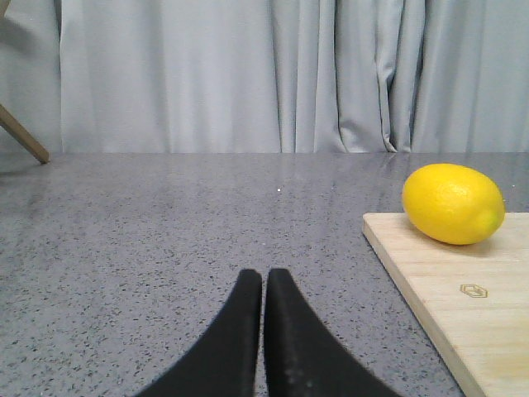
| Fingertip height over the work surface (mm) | 105 |
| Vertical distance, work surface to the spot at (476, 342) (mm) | 19 |
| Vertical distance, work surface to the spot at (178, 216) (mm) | 0 |
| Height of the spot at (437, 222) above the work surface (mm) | 44 |
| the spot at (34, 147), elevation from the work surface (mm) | 32 |
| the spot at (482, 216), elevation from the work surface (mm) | 55 |
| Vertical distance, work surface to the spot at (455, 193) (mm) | 68 |
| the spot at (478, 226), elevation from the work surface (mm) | 47 |
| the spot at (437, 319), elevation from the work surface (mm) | 19 |
